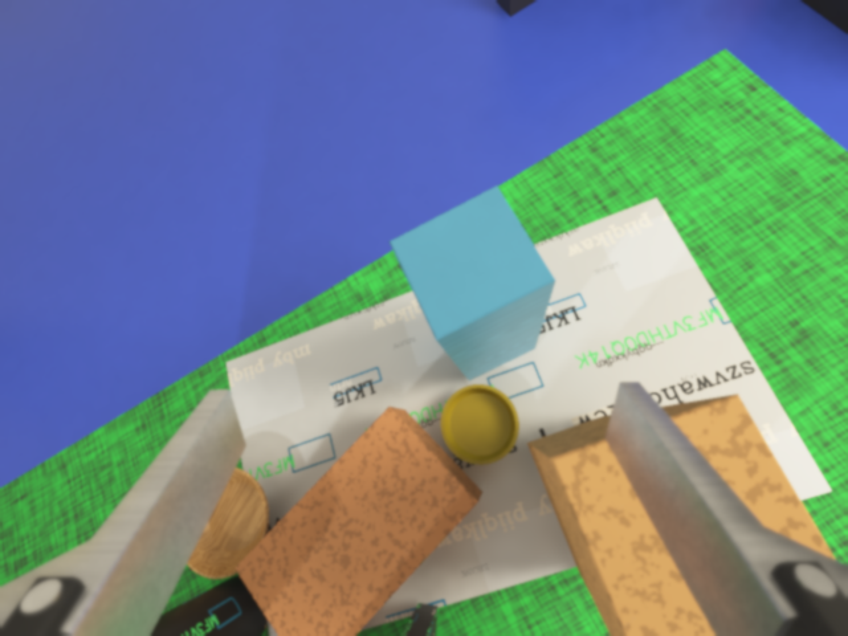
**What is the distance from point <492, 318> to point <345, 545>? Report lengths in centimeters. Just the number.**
19.9

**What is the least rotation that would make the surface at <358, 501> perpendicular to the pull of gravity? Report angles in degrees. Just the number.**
0

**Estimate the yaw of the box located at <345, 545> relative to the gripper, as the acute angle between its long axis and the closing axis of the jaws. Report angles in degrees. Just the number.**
44

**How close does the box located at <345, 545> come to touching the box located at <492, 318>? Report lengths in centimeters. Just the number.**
5.6

